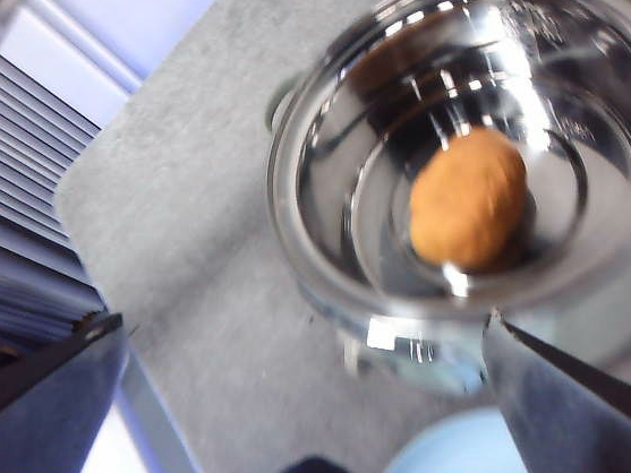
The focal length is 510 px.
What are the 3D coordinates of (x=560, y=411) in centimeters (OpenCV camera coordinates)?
(4.7, 3.4, 10.1)

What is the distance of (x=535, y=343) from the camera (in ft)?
0.379

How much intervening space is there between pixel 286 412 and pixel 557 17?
0.333 meters

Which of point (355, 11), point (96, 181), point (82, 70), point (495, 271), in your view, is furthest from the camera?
point (82, 70)

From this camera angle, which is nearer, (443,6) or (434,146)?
(443,6)

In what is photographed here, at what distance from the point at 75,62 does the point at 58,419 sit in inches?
54.74

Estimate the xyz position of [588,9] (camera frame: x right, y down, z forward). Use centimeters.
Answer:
(14.8, -12.3, 27.9)

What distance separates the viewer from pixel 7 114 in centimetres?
124.3

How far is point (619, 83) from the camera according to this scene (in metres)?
0.280

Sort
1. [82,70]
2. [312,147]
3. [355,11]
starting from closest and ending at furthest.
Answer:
[312,147], [355,11], [82,70]

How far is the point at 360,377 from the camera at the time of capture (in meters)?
0.393

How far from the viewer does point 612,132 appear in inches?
12.00

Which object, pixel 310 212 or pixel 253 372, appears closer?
pixel 310 212

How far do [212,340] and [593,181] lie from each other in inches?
13.29

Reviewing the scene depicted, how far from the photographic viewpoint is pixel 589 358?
0.938ft

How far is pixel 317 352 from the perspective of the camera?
16.52 inches

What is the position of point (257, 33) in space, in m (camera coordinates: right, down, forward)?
(-0.075, -0.264, 0.658)

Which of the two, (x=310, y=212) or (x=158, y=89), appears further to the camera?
(x=158, y=89)

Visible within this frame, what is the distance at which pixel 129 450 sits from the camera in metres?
0.471

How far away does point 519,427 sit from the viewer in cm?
11.5

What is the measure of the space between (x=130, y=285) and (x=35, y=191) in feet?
3.243

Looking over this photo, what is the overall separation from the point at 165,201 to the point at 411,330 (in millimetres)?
419

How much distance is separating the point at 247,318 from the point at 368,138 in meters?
0.204
